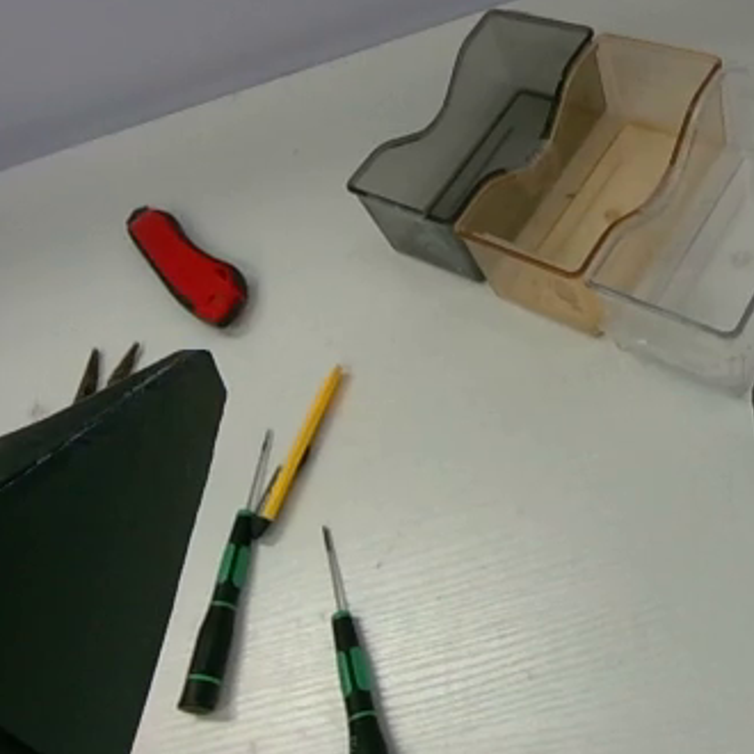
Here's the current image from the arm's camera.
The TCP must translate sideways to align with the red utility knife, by 17 centimetres left.
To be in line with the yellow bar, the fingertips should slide 8 centimetres left.
